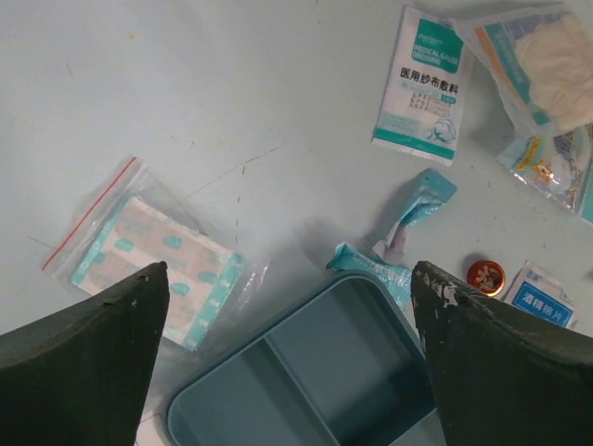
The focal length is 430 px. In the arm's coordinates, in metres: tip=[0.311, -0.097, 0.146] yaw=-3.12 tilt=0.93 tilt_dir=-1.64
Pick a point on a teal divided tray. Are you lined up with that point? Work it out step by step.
Teal divided tray: at (317, 393)
Spot straight below the gripper: (264, 258)
Error right in the image ≈ 0.034 m
Error up in the image ≈ -0.090 m
Image right, in the arm's axes = (cos(yaw), sin(yaw)) = (cos(-3.12), sin(-3.12)) = (-1.000, -0.022)
Image up, in the arm's axes = (-sin(yaw), cos(yaw)) = (0.022, -1.000)
Move = error right * image right + error up * image up = 0.034 * (-1.000, -0.022) + (-0.090) * (0.022, -1.000) = (-0.036, 0.089) m
Target = tip + move = (0.311, -0.097) + (-0.036, 0.089) = (0.275, -0.008) m
Distance to move = sqrt((-0.036)^2 + 0.089^2) = 0.096 m
Lined up (within 0.02 m)? 0.096 >= 0.02, so no
